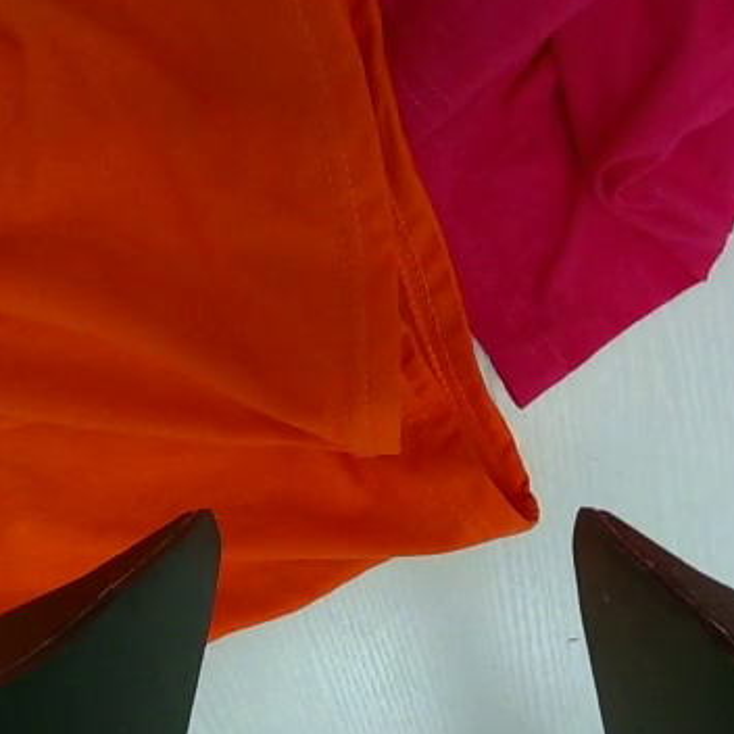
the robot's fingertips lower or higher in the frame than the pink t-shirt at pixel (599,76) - Lower
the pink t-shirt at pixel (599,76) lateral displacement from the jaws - Right 6 centimetres
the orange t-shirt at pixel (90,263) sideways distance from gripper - Left 10 centimetres
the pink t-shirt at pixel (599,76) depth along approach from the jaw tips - 15 centimetres
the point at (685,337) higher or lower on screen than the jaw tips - Higher
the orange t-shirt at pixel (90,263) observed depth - 26 centimetres
